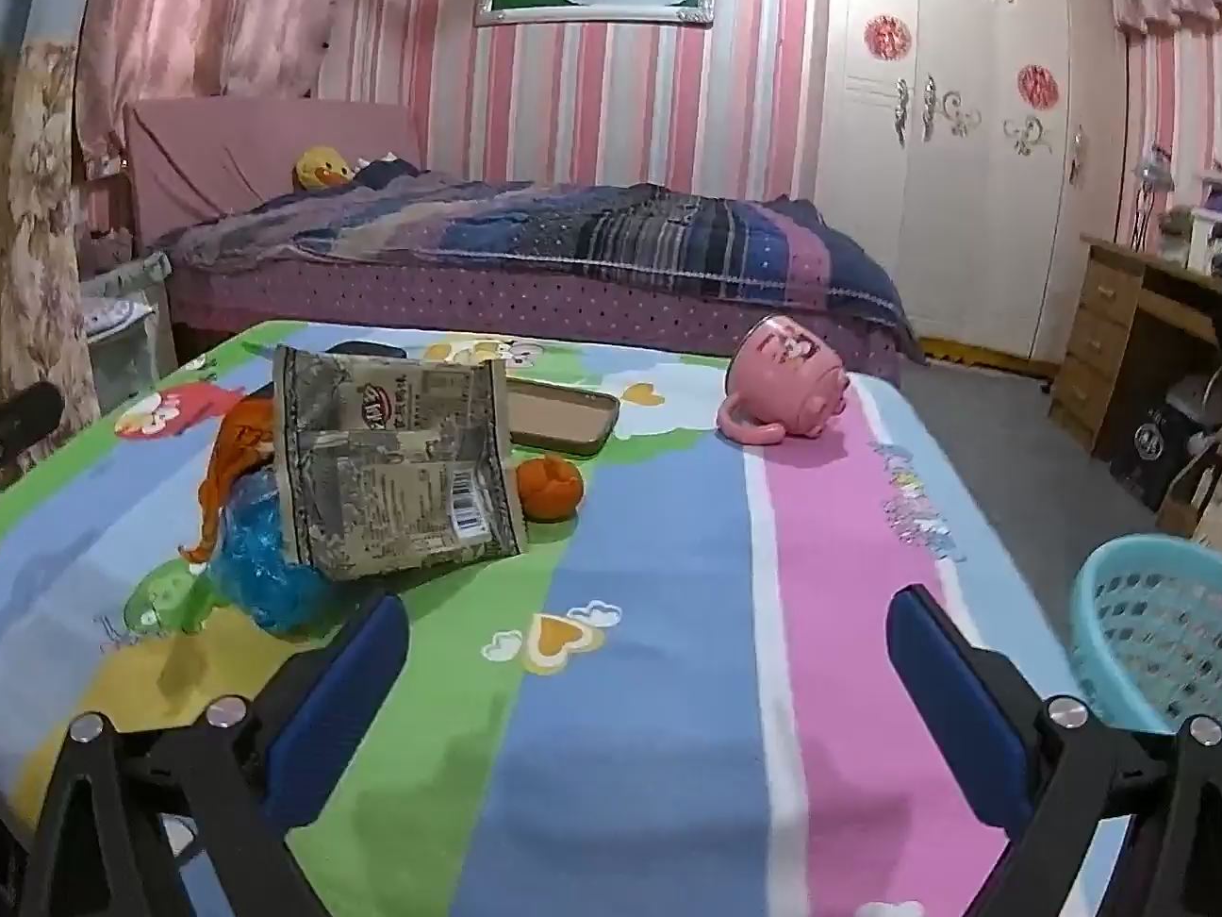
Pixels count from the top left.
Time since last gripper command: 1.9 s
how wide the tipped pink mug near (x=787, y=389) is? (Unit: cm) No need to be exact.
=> 9
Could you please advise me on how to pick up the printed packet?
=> Pinch it gently by an edge.
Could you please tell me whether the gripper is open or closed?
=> It is open.
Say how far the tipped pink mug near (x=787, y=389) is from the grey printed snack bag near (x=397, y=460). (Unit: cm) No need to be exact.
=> 27
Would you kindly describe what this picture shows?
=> A gripper reaches over a colourful cartoon-print surface holding a printed packet, a pink mug lying on its side and other small items, in a bedroom with a bed and a white wardrobe behind.
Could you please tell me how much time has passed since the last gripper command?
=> It has been 1.9 s since the last gripper command.
